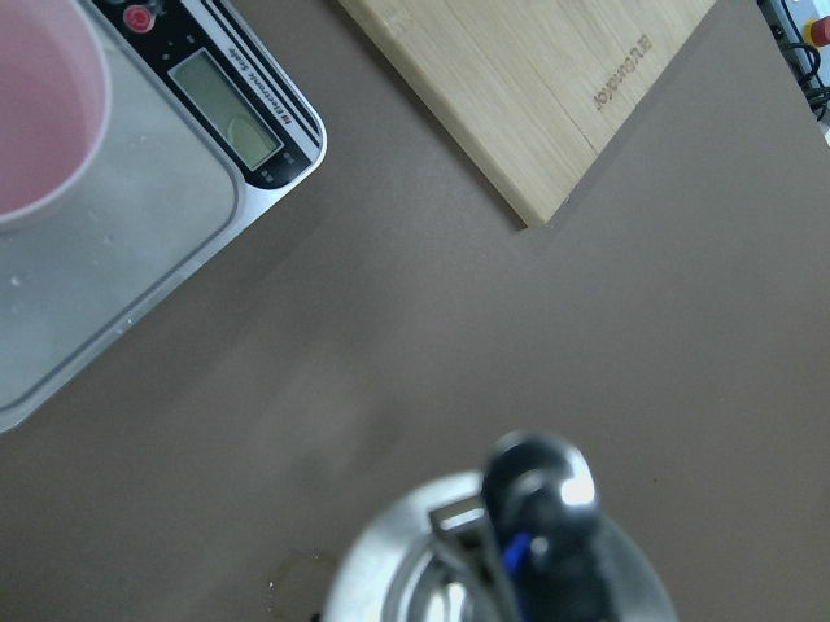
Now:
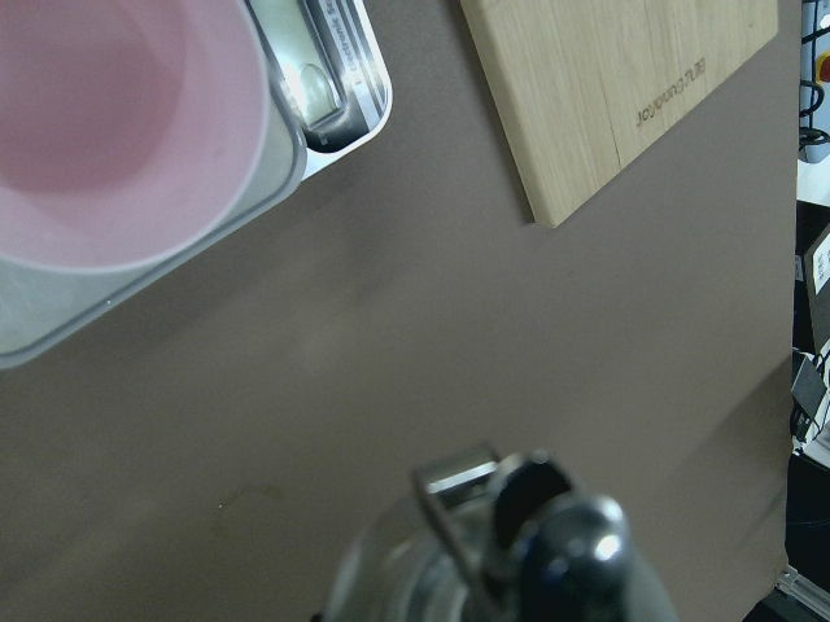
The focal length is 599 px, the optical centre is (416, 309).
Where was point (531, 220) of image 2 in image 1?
[522, 226]
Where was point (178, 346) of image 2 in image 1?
[184, 407]
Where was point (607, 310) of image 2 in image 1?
[652, 307]
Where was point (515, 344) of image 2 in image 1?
[554, 358]
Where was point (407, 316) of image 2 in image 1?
[419, 345]
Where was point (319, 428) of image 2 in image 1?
[357, 480]
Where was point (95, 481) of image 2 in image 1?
[128, 563]
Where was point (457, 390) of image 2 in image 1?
[503, 419]
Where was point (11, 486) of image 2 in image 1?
[44, 576]
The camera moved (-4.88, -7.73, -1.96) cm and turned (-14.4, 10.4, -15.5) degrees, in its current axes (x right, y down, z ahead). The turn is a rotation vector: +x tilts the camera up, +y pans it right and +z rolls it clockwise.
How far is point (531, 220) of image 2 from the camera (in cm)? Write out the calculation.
In image 1: (522, 226)
Lens distortion: small
Without the rotation = (522, 226) rotated by (14.4, -10.4, 15.5) degrees = (456, 87)
Shift in y = 87 - 220 = -133 px
Pixels from centre = 87 - 309 = -222 px
Depth = (focal length * move down - pixels from centre * move ahead) / shift = (599 * (-7.73) - (-222) * (-1.96)) / (-133) = (-4630.27 - 435.12) / (-133) = -5065.39 / (-133) = 38.1 cm
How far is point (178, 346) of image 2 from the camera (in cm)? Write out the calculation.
In image 1: (184, 407)
Lens distortion: small
Without the rotation = (184, 407) rotated by (14.4, -10.4, 15.5) degrees = (48, 171)
Shift in y = 171 - 346 = -175 px
Pixels from centre = 171 - 309 = -138 px
Depth = (focal length * move down - pixels from centre * move ahead) / shift = (599 * (-7.73) - (-138) * (-1.96)) / (-175) = (-4630.27 - 270.48) / (-175) = -4900.75 / (-175) = 28.0 cm
